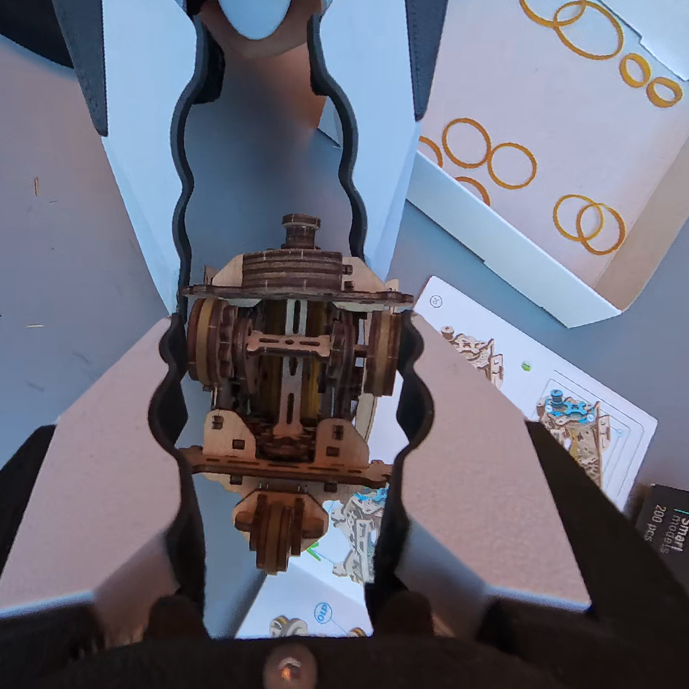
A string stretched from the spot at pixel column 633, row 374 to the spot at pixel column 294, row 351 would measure 20.7 cm.
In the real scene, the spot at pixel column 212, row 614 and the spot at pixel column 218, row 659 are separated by 16.4 cm, point to point.
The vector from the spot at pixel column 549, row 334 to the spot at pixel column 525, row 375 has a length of 2.6 cm.
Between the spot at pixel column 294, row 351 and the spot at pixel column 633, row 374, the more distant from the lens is the spot at pixel column 633, row 374.
